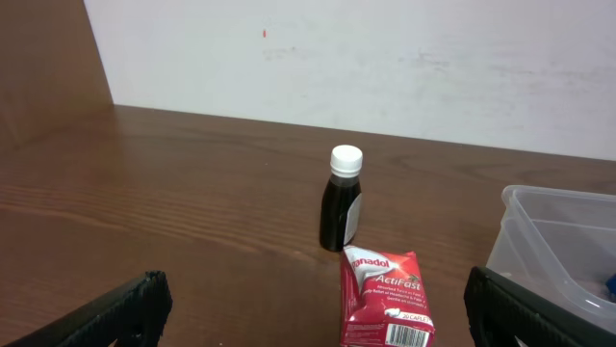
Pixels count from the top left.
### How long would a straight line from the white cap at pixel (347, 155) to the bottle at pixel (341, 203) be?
50 mm

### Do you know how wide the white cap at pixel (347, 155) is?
28 mm

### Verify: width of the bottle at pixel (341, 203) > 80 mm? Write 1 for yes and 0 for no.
0

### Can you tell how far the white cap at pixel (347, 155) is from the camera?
294 mm

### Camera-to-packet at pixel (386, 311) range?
238 mm

